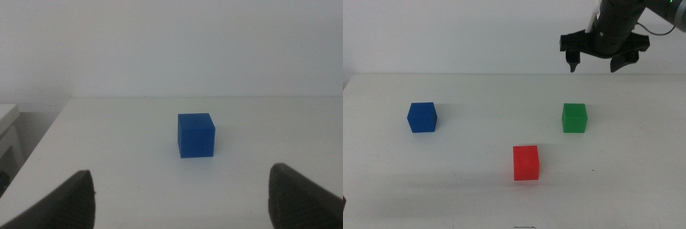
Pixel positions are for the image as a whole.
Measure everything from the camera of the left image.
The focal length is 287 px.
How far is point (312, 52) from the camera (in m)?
0.607
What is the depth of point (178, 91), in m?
0.646
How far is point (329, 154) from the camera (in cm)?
44.6
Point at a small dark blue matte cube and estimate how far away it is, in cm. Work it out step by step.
Position in the image: (196, 135)
Edges: (196, 113), (196, 157)
Size in pixels = 157 - 113 = 44 px
Real size ~ 6.8 cm
Distance from the camera = focal length * real size / size in pixels = 287 * 6.8 / 44 = 44.4 cm
